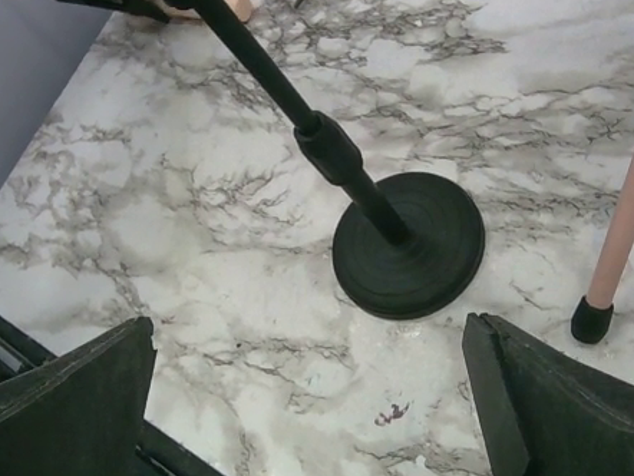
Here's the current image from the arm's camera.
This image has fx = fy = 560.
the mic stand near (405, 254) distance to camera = 38.0 cm.
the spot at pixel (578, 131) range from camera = 37.8 cm.
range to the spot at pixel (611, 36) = 39.6 cm.
